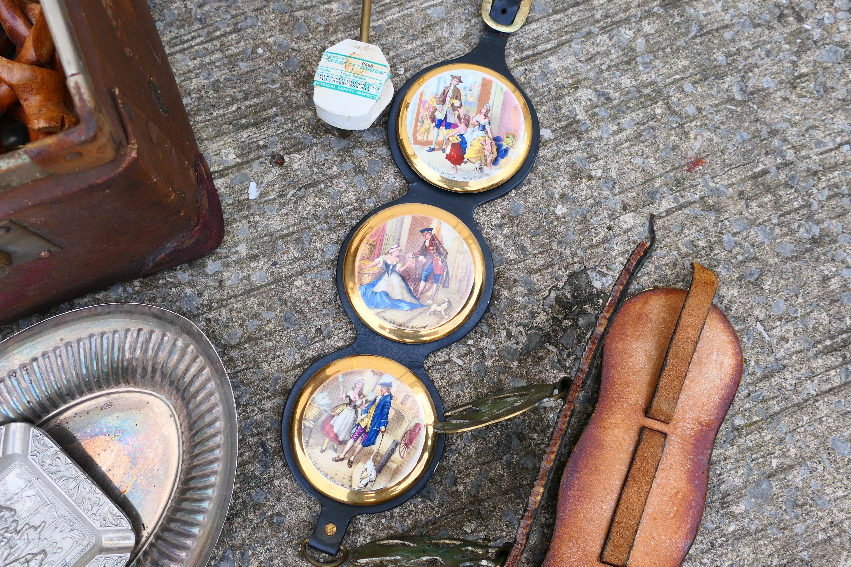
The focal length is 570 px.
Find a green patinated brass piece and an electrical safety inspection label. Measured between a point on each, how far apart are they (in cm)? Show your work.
Green patinated brass piece: at (499, 407), depth: about 33.1 cm
Electrical safety inspection label: at (351, 75), depth: about 38.8 cm
Difference across the image: about 23.3 cm
Depth difference = 38.8 - 33.1 = 5.7 cm
Straight-line distance = sqrt(difference across the image^2 + depth difference^2) = sqrt(23.3^2 + 5.7^2) = 24.0 cm
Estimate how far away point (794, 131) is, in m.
0.43
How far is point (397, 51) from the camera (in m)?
0.43
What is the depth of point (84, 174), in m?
0.27
